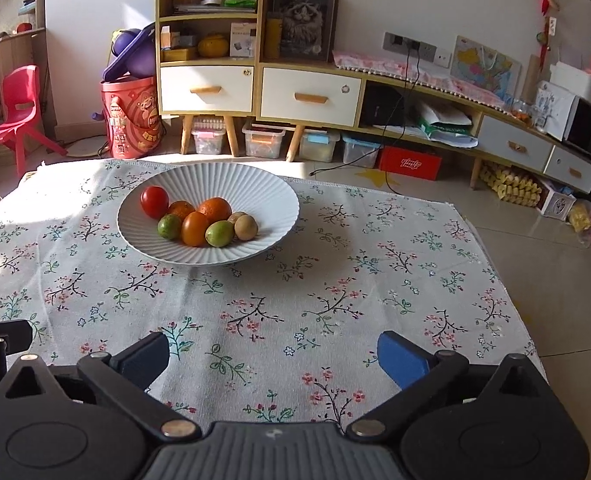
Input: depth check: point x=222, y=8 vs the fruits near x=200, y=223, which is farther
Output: point x=222, y=8
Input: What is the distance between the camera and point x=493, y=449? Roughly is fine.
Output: 4 centimetres
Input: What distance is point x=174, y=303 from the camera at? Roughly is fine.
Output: 28 centimetres
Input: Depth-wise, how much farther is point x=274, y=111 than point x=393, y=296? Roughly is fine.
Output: 81 centimetres
